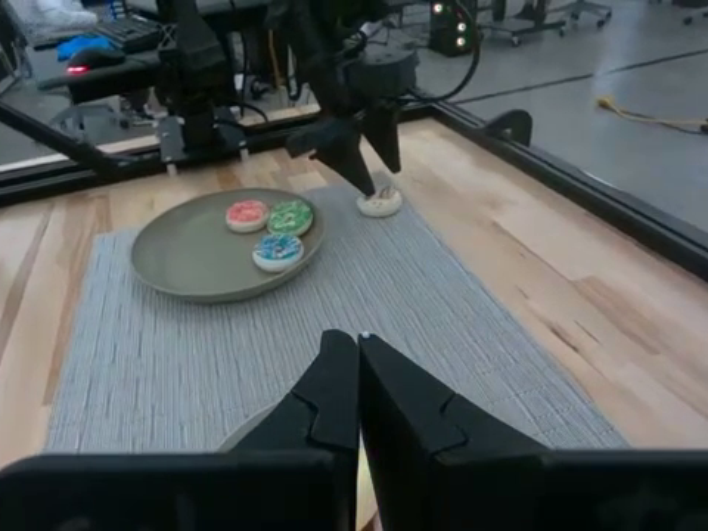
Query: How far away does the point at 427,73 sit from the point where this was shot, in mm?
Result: 4017
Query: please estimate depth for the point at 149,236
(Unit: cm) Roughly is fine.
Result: 49
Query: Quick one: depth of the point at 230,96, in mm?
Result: 682
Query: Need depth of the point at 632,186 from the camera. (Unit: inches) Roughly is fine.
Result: 96
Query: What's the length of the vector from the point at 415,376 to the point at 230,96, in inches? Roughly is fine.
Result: 27
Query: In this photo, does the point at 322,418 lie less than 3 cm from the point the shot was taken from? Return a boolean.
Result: false
